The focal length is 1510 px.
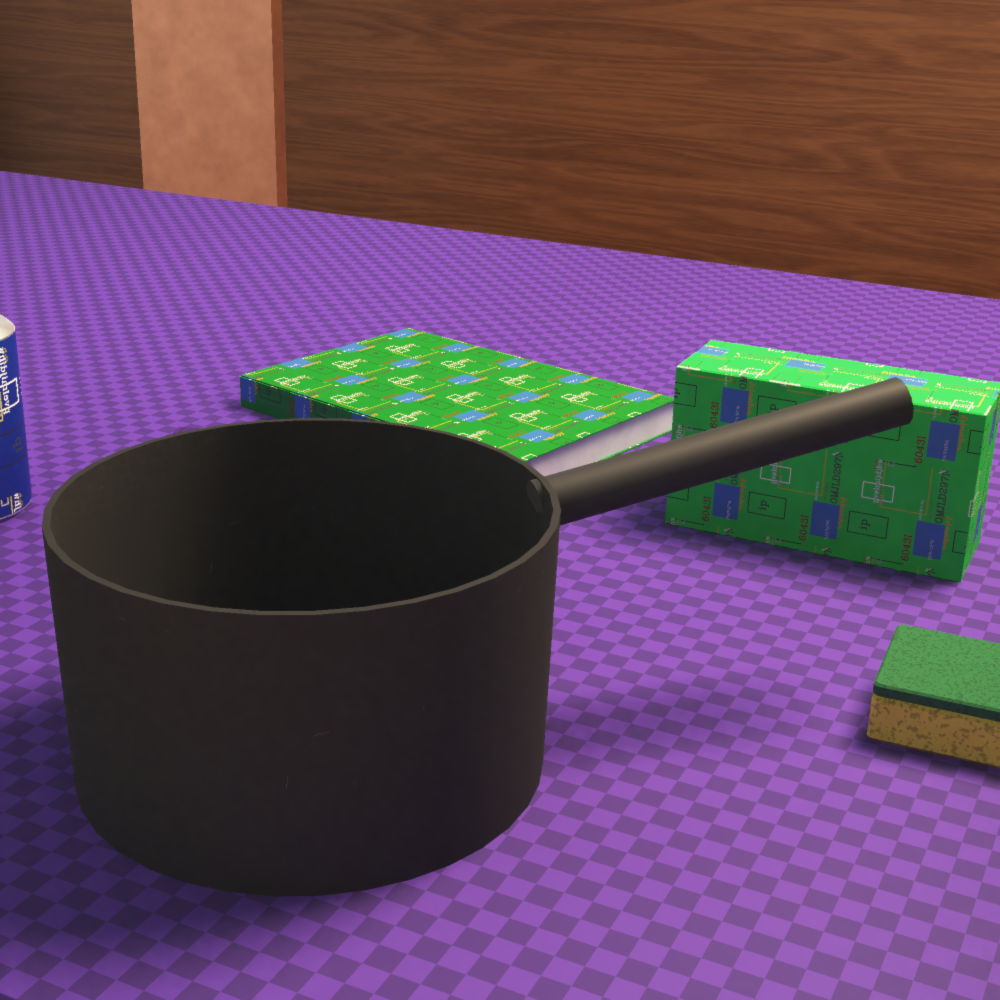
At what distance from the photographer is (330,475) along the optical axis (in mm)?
690

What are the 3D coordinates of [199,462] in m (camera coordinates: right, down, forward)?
(-0.133, -0.017, 0.668)

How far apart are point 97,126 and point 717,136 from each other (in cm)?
171.6

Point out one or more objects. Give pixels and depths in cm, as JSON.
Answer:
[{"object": "box", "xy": [850, 486], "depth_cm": 81.7}, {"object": "pot", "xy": [346, 694], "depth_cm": 51.5}]

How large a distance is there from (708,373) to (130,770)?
0.415 m

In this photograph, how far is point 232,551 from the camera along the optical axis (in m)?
0.691

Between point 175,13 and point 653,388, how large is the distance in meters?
2.005

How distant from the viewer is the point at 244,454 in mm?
678

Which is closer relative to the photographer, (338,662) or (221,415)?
(338,662)

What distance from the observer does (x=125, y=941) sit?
0.520 meters

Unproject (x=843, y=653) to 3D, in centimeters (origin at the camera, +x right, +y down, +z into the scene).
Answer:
(16.7, 7.4, 73.0)

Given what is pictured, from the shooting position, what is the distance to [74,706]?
0.565 metres

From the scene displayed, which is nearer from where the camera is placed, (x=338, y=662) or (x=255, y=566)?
(x=338, y=662)

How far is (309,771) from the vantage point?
524mm

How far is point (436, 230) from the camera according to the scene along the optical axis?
160.3 cm

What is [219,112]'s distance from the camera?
282.5 cm

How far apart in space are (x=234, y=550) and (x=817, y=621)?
29.4cm

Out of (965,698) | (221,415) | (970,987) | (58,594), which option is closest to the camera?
(970,987)
